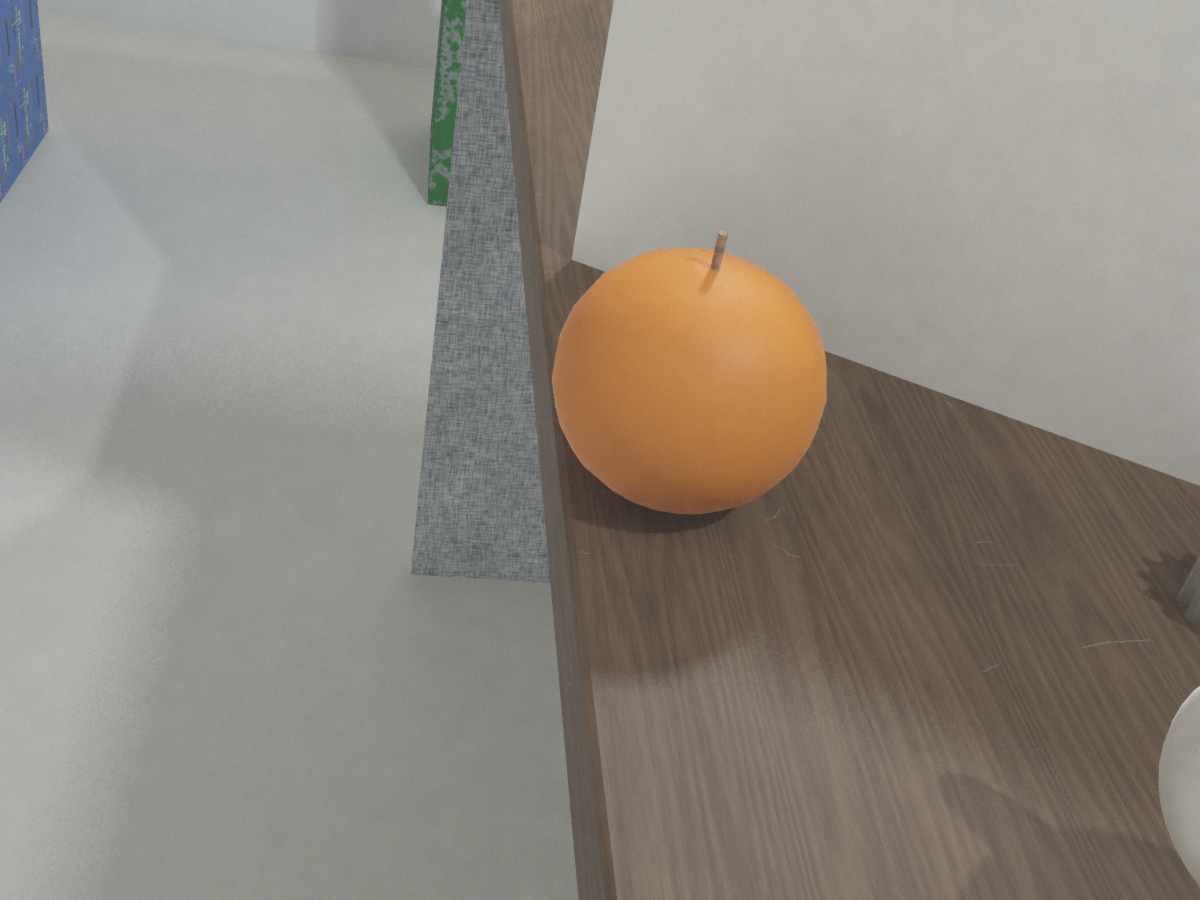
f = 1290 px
depth offset the spot at (347,590) relative to the spot at (909,61) (m) ... 0.97
the spot at (189,367) compared to the spot at (155,611), nearer ... spot at (155,611)
deeper object, the spot at (1002,127) vs the spot at (55,100) ... spot at (55,100)
the spot at (43,629) camera distance (m) ... 1.25
